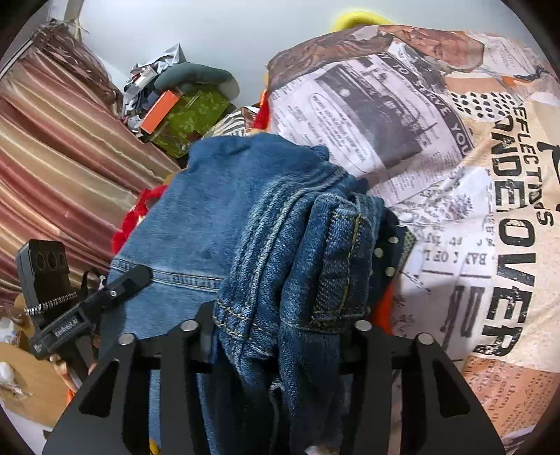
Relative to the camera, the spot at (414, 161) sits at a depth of 205 millimeters.
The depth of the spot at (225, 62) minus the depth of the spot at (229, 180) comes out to 842 millimeters.
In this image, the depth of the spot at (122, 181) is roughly 1090 millimeters.
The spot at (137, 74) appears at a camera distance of 820 millimeters.
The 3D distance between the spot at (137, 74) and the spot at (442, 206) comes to 1492 millimeters.
